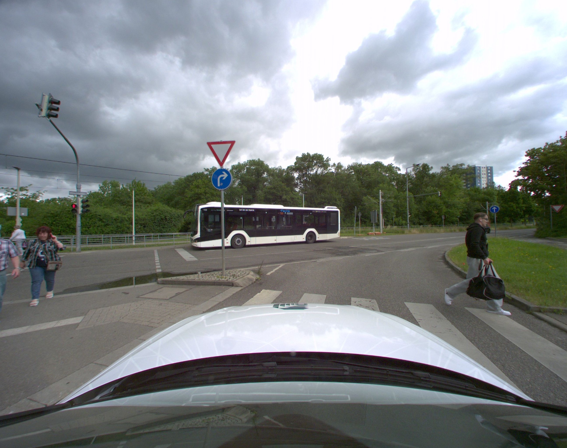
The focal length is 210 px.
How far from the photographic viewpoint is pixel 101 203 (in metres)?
43.2

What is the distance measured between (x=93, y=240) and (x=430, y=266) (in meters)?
33.8

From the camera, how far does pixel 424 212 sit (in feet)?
216

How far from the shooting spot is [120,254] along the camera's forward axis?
1183 centimetres

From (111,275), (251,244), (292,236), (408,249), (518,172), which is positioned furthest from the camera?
(518,172)

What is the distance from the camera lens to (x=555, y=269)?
5.78 m

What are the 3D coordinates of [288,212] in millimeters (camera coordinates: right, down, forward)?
(108, -780, 16166)

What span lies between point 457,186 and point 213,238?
77953 millimetres

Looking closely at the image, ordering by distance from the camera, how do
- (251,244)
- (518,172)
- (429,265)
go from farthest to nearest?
(518,172)
(251,244)
(429,265)

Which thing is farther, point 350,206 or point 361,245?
point 350,206

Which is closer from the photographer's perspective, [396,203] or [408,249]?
[408,249]

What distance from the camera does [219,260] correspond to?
927 cm

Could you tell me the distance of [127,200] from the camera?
149 ft

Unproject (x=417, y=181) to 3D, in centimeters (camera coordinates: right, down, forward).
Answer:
(4874, -1531, 7949)

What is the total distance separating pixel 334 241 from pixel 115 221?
27698 mm

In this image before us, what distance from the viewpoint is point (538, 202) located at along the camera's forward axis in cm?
2724

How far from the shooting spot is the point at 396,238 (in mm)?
22220

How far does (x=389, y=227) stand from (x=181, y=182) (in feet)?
203

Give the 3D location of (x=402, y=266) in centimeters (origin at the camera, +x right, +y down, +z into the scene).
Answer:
(410, 156, 755)

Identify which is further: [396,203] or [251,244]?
[396,203]

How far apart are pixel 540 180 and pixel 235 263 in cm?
4179

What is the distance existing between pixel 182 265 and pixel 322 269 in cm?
538

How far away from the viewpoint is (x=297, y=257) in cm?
962
